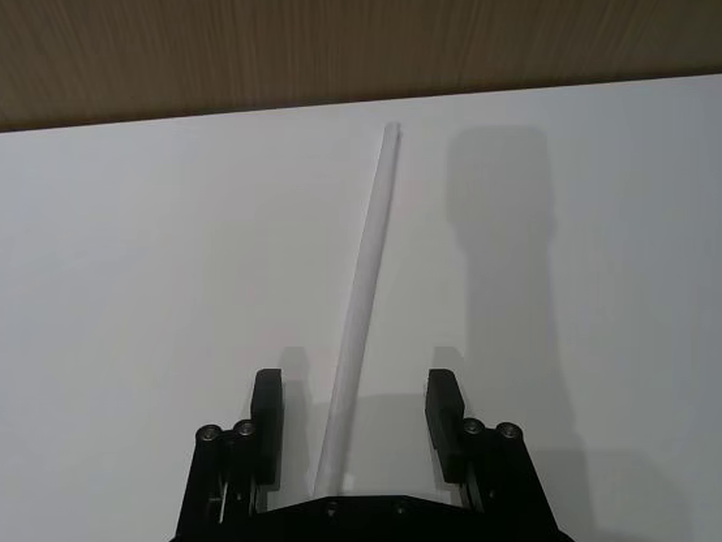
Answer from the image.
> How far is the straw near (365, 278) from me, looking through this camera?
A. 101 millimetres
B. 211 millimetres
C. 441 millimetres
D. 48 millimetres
B
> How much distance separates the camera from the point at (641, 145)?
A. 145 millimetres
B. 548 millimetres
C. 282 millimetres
C
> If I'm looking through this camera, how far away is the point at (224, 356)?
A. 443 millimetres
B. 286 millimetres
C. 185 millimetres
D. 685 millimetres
C
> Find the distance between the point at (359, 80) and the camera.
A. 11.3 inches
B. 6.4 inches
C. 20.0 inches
A
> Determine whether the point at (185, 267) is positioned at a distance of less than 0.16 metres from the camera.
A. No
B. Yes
A
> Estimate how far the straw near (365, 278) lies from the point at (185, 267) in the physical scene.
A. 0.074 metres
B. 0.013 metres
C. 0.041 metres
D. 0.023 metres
A
